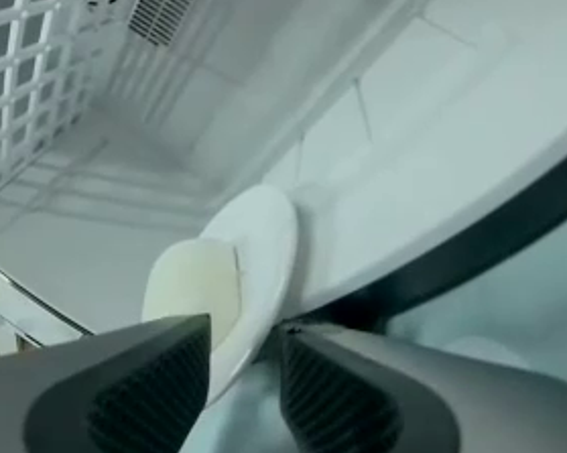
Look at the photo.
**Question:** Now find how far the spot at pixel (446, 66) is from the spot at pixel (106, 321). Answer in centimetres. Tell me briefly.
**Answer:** About 29.9 centimeters, straight-line.

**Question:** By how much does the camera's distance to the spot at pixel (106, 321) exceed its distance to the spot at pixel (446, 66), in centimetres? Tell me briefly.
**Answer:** The spot at pixel (106, 321) is 11.7 centimeters farther back.

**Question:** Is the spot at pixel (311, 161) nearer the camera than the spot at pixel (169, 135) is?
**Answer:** Yes.

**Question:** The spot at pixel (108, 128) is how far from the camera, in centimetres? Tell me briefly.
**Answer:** The depth is 31.7 centimeters.

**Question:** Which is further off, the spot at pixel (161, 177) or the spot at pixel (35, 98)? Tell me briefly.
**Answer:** The spot at pixel (161, 177) is farther.

